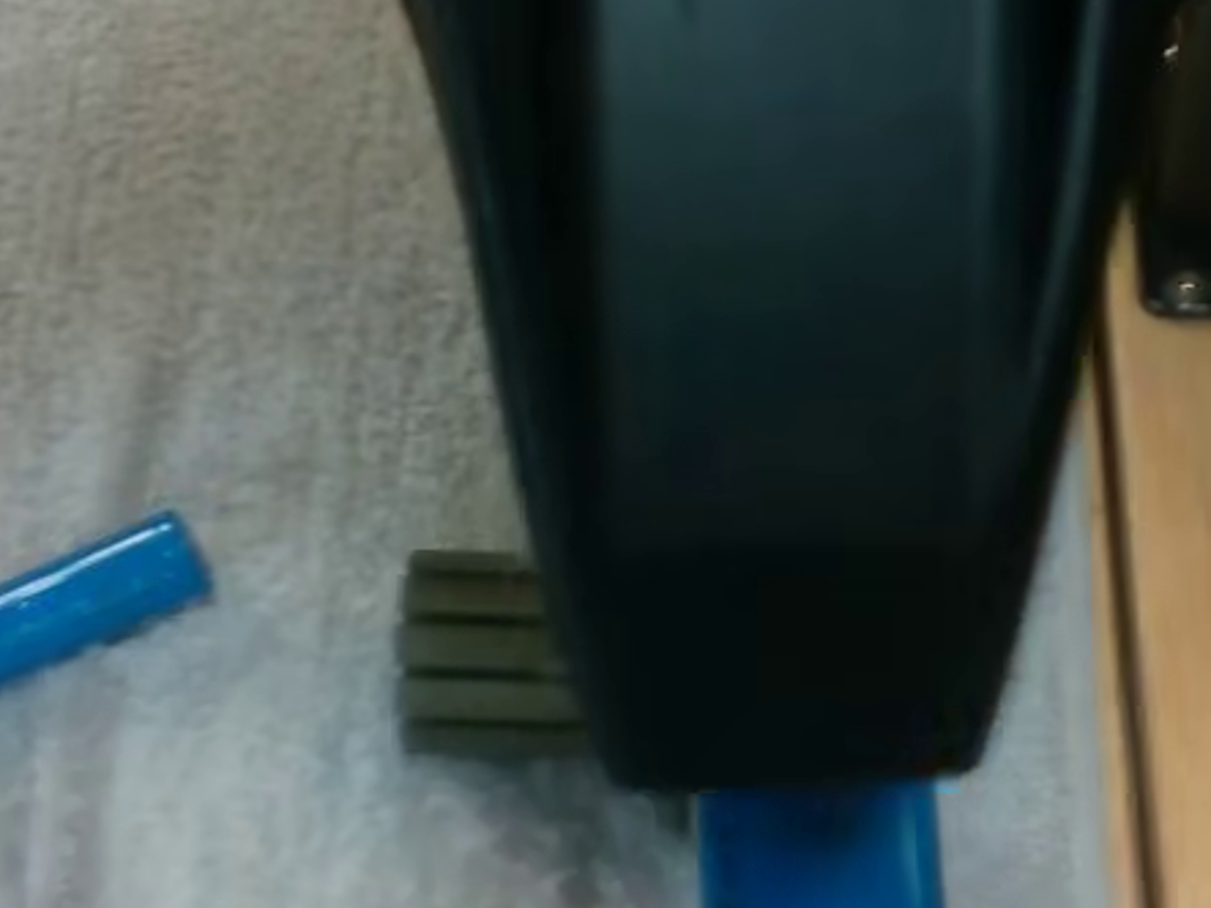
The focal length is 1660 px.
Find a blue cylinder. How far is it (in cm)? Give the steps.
Position in the image: (88, 600)
Endpoints: (18, 578), (55, 660)
Size in the image = sqrt((55 - 18)^2 + (660 - 578)^2) = 90 px
True size ≈ 1.8 cm
Depth = focal length * true size / size in the image = 1660 * 1.8 / 90 = 33.2 cm
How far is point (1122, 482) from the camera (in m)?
0.371
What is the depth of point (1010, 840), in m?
0.335
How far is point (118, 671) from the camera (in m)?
0.338
